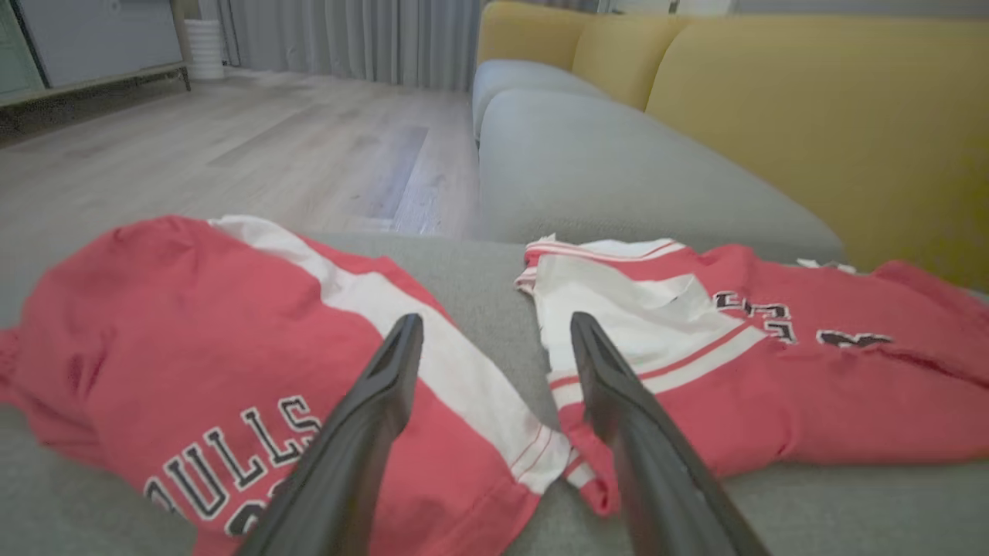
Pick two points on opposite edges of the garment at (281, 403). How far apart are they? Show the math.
True size ≈ 16.3 cm
Endpoints: (194, 524), (386, 259)
Size in the image = √((386 - 194)² + (524 - 259)²) = 327 px
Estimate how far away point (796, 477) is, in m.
0.17
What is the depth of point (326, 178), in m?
1.35
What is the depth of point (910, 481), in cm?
17.5
